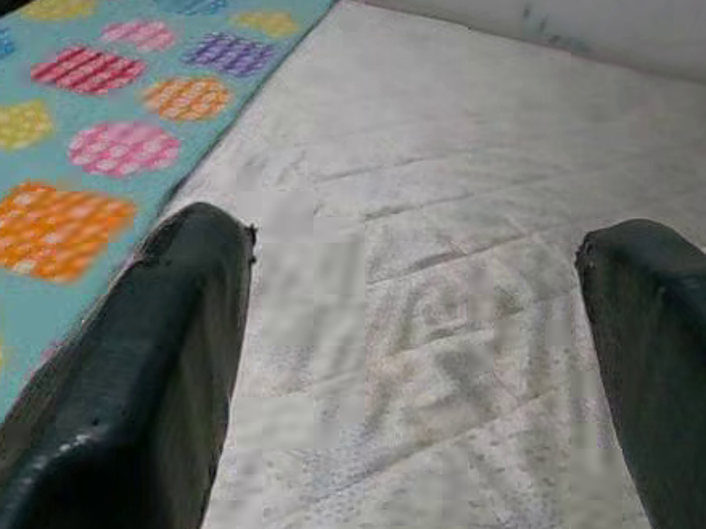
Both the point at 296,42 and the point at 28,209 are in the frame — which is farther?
the point at 296,42

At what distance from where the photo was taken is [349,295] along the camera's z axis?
66.1 cm

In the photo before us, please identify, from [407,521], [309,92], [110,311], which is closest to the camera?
[110,311]

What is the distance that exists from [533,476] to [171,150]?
1.802ft

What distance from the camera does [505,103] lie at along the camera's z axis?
1065 millimetres

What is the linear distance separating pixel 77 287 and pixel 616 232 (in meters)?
0.594

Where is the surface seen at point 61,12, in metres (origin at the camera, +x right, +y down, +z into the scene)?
(-0.477, -0.413, 1.054)

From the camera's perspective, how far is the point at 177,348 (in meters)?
0.065

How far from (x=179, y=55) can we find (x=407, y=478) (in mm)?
758

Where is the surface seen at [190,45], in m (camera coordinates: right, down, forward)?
(-0.261, -0.350, 1.036)

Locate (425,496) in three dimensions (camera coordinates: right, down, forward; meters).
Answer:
(0.054, 0.173, 0.507)

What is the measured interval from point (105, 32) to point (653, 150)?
892mm

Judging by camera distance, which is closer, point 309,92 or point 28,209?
point 28,209

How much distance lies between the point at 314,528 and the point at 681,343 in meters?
0.444

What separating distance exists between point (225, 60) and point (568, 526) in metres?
0.811

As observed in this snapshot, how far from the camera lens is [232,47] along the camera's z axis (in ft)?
3.461

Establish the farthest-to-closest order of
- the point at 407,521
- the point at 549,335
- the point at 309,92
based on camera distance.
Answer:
the point at 309,92 > the point at 549,335 > the point at 407,521

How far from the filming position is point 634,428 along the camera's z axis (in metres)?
0.089

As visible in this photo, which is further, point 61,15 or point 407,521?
point 61,15

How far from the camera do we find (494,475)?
1.735 feet

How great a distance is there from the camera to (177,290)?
0.071 metres

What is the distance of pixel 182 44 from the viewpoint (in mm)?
1036

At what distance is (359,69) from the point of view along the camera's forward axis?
3.538 ft
